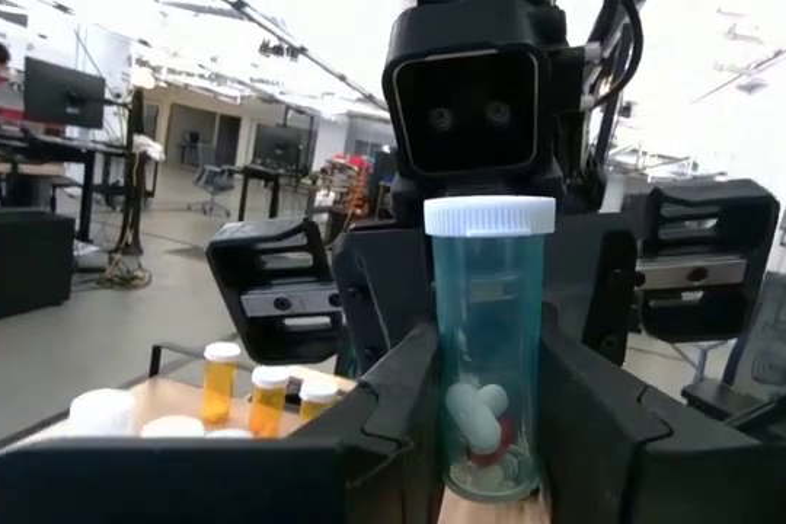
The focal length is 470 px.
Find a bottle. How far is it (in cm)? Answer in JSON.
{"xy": [223, 351], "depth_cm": 38.5}
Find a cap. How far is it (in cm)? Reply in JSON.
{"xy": [463, 217], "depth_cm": 8.9}
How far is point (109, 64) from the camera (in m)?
4.300
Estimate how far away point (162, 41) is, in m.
4.637
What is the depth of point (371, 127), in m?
5.556
